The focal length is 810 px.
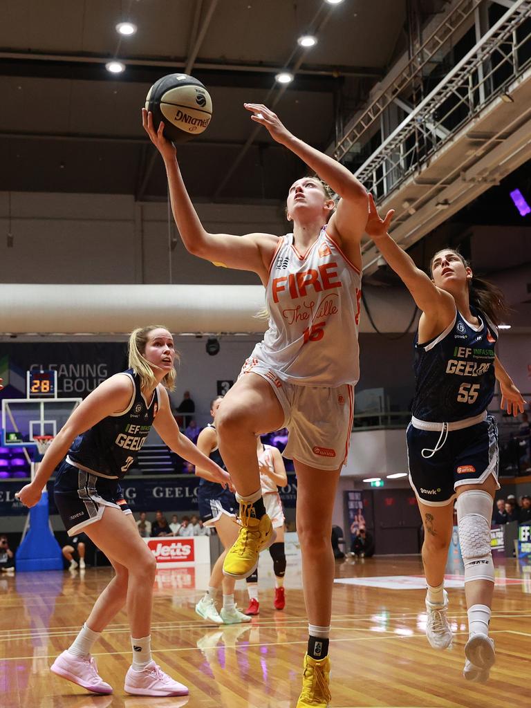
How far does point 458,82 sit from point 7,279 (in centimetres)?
1531

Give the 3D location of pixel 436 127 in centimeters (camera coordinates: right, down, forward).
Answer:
(267, -353, 1266)

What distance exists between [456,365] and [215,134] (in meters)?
16.9

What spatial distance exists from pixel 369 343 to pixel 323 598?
21.5 m

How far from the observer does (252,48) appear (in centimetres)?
1541

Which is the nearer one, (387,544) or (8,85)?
(8,85)

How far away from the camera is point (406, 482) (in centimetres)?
2245

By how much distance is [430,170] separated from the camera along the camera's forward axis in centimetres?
1309

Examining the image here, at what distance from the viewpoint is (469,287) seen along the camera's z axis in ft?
15.4

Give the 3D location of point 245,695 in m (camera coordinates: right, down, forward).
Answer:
(-0.10, 1.64, 3.90)

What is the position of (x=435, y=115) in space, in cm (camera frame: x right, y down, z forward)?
(284, -399, 1359)

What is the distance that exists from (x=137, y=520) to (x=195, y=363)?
5.11 metres

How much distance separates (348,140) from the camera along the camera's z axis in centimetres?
1722

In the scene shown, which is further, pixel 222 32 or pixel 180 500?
pixel 180 500

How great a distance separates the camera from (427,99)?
1210 cm

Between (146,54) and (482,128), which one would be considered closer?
(482,128)

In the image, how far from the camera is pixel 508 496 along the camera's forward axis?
19625 millimetres

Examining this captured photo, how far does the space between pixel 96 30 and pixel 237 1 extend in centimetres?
263

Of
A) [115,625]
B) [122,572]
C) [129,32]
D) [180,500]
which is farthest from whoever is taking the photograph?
[180,500]

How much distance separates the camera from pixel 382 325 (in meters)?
19.1

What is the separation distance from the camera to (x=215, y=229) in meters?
23.8

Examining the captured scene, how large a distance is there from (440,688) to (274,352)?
6.10ft

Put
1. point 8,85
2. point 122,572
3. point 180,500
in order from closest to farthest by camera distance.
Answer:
1. point 122,572
2. point 8,85
3. point 180,500
